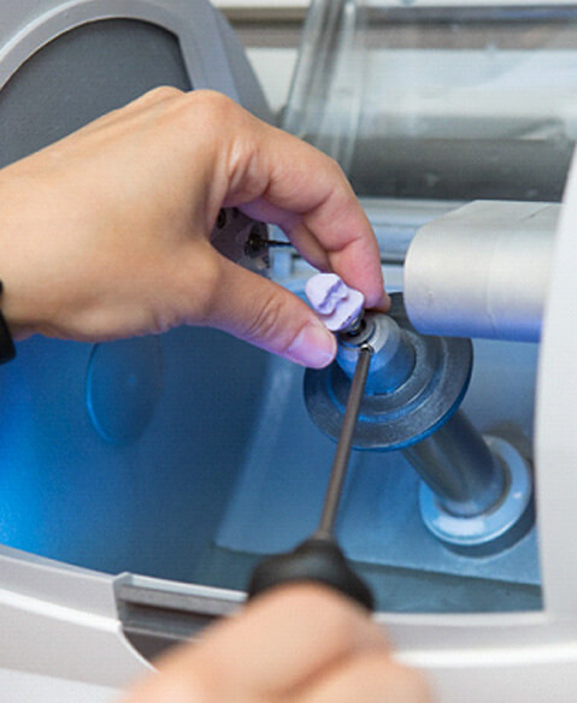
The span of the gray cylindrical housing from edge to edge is 0.055 meters.
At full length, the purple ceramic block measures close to 0.024 meters.
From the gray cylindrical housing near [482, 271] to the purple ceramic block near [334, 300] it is 0.079 meters.
